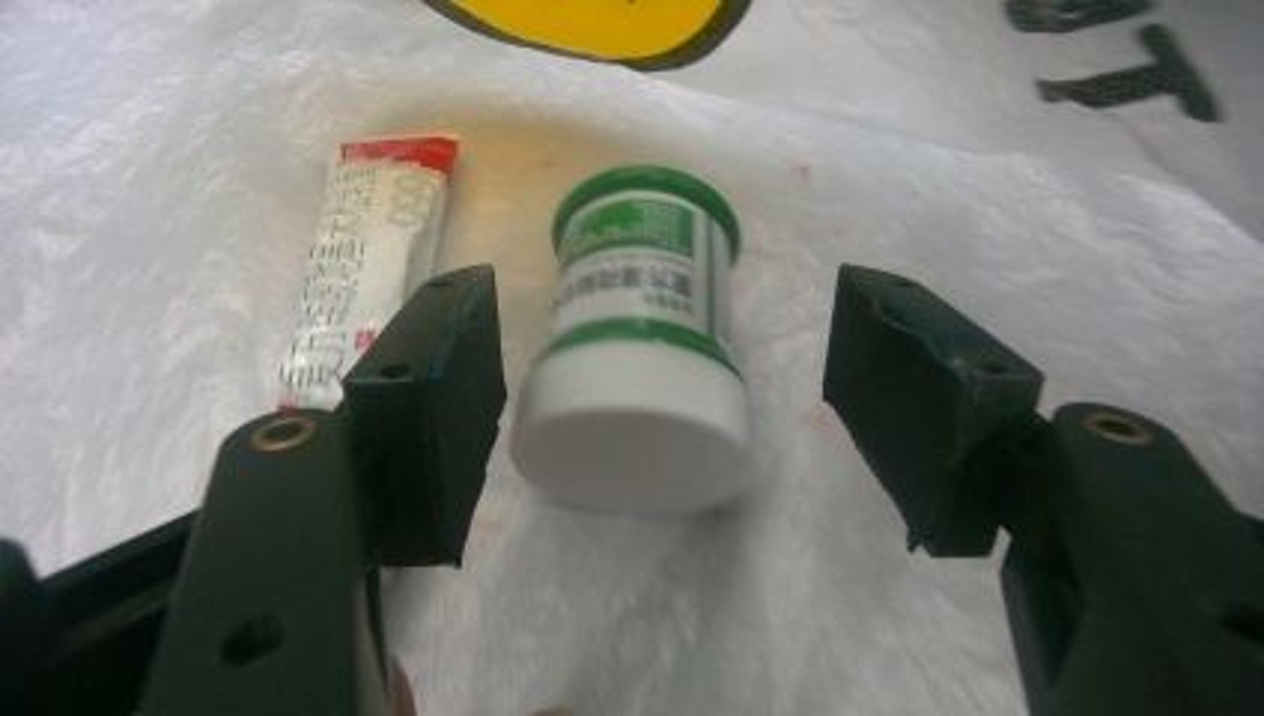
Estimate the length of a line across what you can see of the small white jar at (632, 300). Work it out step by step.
Actual size ≈ 6.2 cm
Opposite edges: (632, 168), (632, 511)
Size in the image = 511 − 168 = 343 px
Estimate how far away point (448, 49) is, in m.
0.191
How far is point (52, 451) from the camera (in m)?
0.116
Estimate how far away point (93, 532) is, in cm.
10.9
